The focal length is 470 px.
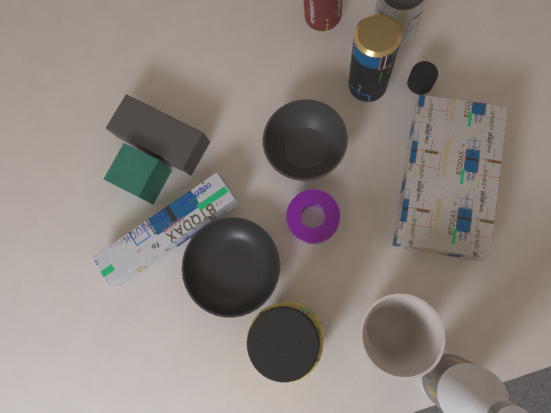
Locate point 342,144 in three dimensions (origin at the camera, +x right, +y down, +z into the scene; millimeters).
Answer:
(87, -81, 615)

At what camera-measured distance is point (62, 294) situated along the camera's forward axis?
646 mm

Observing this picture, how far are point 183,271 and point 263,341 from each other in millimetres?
174

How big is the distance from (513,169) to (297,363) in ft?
1.251

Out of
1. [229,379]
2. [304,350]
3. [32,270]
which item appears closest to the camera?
[304,350]

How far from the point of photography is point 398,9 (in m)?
0.575

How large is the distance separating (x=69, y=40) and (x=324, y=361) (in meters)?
0.597

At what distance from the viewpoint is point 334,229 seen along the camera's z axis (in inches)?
23.80

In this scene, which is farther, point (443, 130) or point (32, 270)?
point (32, 270)

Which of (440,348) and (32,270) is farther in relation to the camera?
(32,270)

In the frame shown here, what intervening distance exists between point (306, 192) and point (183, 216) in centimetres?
16.2

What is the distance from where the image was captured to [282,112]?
62.5cm

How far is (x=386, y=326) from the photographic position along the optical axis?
59.0cm

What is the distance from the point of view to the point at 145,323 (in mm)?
627

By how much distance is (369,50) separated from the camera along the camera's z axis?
20.53 inches

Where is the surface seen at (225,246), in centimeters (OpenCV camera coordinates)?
(-6.6, 5.4, 63.0)

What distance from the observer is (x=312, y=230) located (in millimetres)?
607
